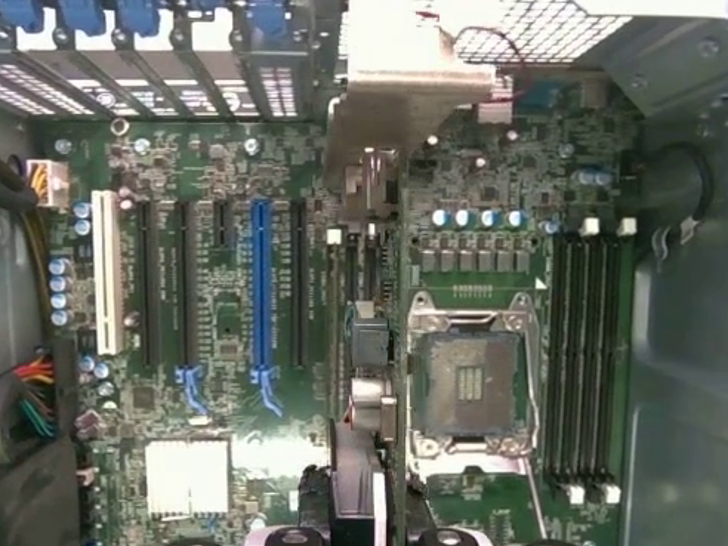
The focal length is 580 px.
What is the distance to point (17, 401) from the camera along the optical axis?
0.26 metres

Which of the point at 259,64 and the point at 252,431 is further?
the point at 252,431

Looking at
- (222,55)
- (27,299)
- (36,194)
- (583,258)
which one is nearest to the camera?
(222,55)

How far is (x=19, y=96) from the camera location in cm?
25.7

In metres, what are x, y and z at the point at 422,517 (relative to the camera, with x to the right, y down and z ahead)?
(0.012, 0.051, 0.120)

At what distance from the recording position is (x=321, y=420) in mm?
320

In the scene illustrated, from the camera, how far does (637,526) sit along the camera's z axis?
1.056 ft

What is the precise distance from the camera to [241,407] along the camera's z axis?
316 mm

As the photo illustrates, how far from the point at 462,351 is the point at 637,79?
155 millimetres

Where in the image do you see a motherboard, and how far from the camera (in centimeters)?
(216,397), 31.5 centimeters

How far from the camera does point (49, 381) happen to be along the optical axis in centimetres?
28.4

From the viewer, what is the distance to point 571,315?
32.9 centimetres

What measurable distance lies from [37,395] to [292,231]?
0.509ft

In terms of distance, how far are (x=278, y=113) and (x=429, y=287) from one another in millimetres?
122

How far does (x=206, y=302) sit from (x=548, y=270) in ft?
0.62

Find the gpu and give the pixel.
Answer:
(361, 373)

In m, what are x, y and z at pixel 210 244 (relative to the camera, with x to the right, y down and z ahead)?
(-0.083, -0.015, 0.313)

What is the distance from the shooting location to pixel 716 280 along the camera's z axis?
0.27m

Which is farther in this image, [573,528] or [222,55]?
[573,528]
